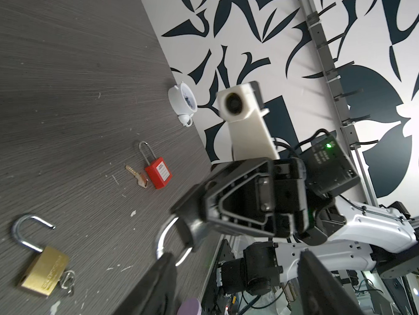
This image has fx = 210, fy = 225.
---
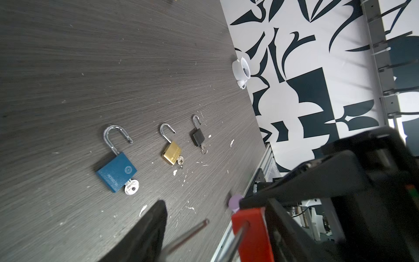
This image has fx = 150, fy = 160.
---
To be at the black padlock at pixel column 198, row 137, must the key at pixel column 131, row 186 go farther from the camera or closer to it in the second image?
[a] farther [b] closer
a
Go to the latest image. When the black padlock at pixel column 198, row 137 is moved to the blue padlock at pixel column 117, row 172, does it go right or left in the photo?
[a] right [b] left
b
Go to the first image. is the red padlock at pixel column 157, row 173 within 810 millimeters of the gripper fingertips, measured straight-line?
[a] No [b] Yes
b
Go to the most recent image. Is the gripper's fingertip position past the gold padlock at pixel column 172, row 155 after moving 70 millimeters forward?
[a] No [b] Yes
a
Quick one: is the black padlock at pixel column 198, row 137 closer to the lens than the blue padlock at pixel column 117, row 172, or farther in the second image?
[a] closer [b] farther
b
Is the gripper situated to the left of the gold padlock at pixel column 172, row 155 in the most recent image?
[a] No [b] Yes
a
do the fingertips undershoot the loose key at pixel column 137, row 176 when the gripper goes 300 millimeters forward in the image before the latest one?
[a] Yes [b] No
b
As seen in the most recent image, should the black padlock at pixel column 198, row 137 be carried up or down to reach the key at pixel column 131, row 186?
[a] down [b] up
a
